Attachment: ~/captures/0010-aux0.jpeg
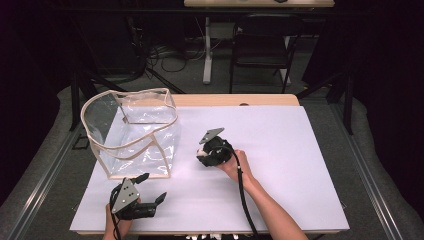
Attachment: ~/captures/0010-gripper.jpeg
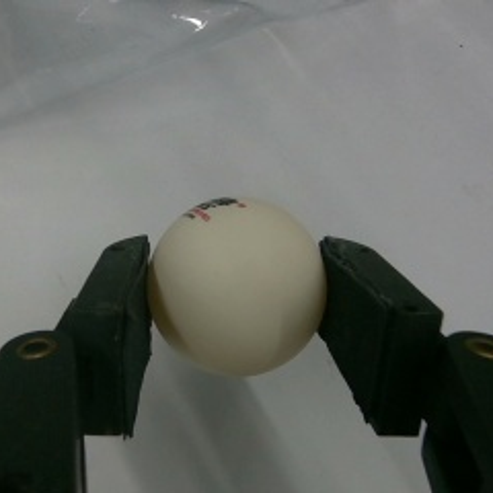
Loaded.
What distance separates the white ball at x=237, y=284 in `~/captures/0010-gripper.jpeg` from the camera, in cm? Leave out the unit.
7.2

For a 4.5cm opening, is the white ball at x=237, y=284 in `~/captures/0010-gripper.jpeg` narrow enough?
yes

